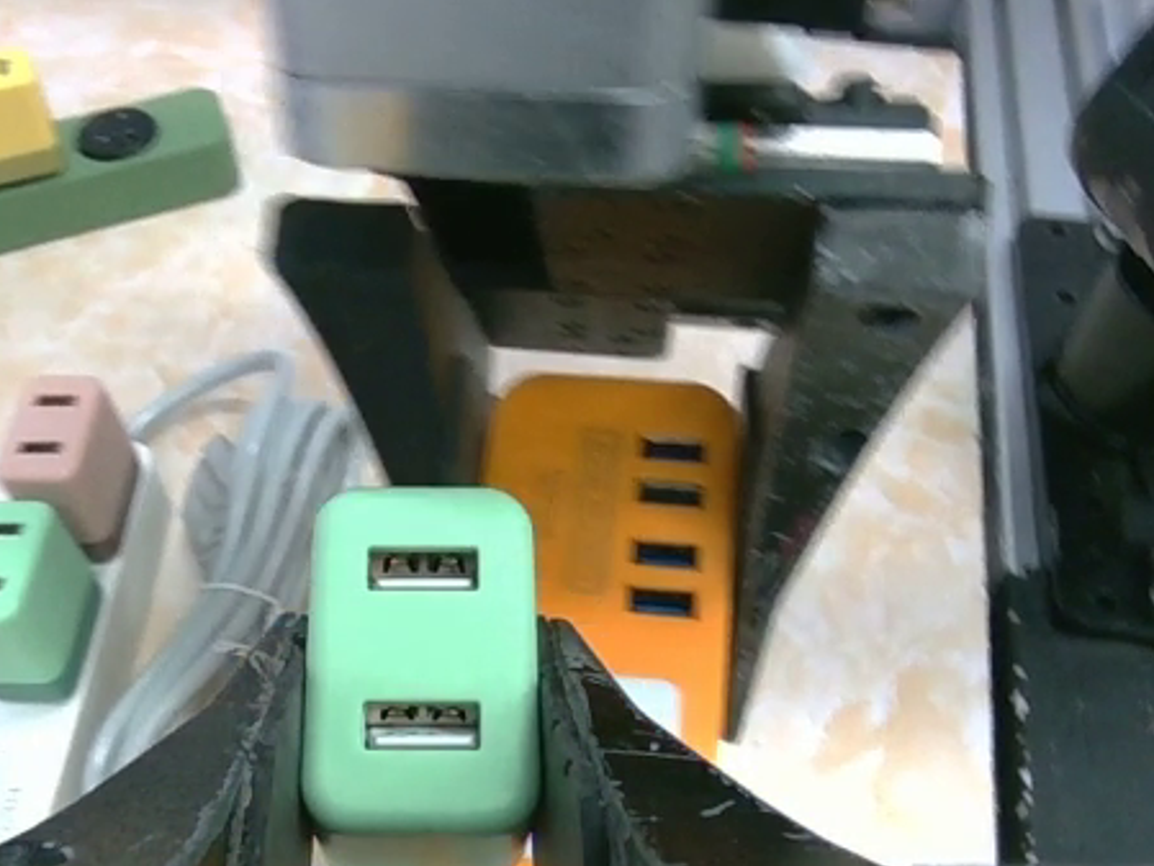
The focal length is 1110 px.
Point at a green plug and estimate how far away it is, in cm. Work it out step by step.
Location: (420, 674)
Edges: (304, 686), (538, 686)
Size in pixels = 538 - 304 = 234 px
True size ≈ 2.5 cm
Depth = focal length × true size / size in pixels = 1110 × 2.5 / 234 = 11.9 cm
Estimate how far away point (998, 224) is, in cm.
46.6
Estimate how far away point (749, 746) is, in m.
0.34
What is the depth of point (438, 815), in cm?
11.4
